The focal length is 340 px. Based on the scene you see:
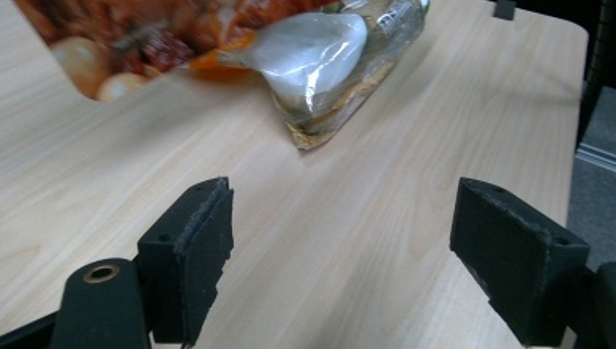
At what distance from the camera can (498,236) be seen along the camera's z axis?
0.081m

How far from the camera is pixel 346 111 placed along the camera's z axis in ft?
0.761

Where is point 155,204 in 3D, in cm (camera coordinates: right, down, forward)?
(-8.7, 1.7, 19.6)

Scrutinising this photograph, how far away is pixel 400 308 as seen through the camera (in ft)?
0.529

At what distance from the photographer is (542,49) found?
12.61 inches

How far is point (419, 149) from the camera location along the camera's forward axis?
23.0 centimetres

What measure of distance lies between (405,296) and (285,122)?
0.139m

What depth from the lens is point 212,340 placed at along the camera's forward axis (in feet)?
0.493

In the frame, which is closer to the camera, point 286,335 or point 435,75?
point 286,335

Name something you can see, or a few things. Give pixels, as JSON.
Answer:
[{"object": "see-through bag", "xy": [334, 70]}]

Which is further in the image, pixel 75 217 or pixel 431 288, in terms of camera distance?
pixel 75 217

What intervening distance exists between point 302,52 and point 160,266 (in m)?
0.189

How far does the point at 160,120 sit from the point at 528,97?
282 mm

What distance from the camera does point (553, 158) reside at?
0.227 meters

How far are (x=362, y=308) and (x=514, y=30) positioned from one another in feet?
1.090

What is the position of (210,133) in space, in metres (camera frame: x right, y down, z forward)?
(-0.066, -0.028, 0.234)

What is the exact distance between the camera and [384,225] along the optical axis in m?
0.191
